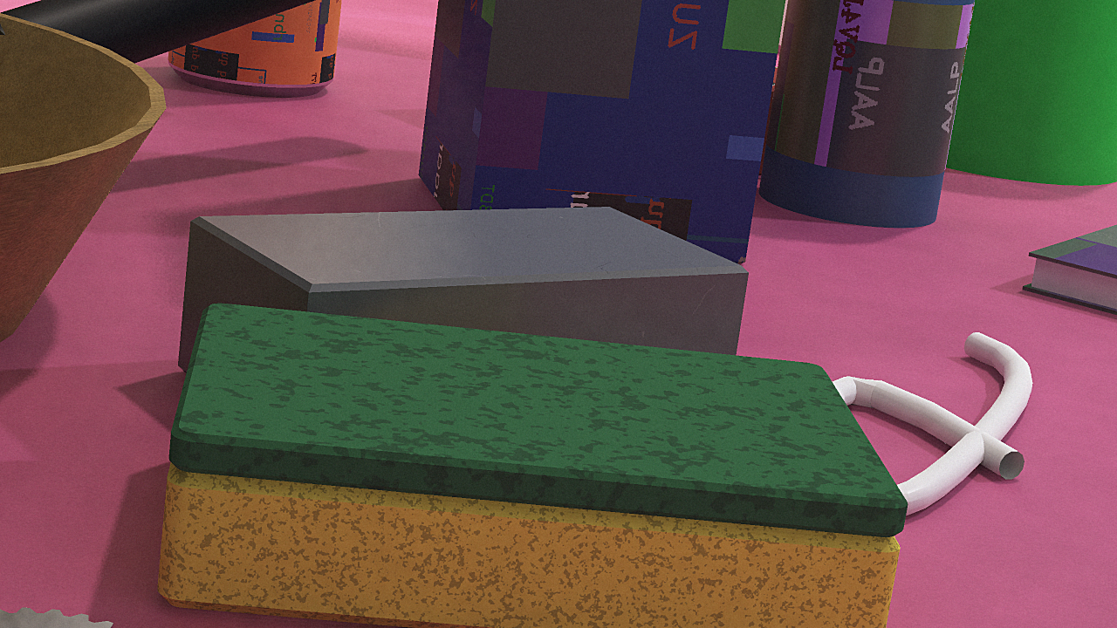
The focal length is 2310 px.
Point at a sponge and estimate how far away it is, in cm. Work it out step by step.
Pixel: (517, 481)
Edges: (170, 452), (905, 517)
Apparent size = √((905 - 170)² + (517 - 452)²) = 738 px
Actual size ≈ 10.8 cm
Depth = focal length · actual size / apparent size = 2310 · 10.8 / 738 = 33.8 cm
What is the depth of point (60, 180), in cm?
41.2
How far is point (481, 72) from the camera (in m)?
0.568
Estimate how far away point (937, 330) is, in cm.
55.2
